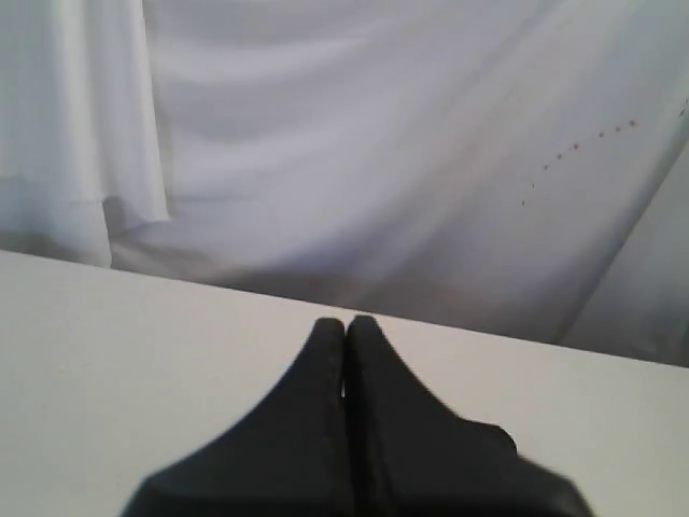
Is the point at (121, 312) or the point at (253, 219) the nearer one?
the point at (121, 312)

camera to the point at (171, 343) distance pls
Use inches.
25.4 in

Is it the point at (684, 336) or the point at (181, 79) that's closer to the camera?
the point at (181, 79)

If I drew a straight line from the point at (171, 343) to the point at (121, 312), how long would it be in inches?
3.5 in

What's the distance to the point at (662, 222) from the camera position in inches?
31.7 in

What's the length of the vector from the point at (482, 45) to the point at (684, 336) in inches?
23.3 in

How far away from the viewer does the point at (482, 45) sit in inches?
28.4 in

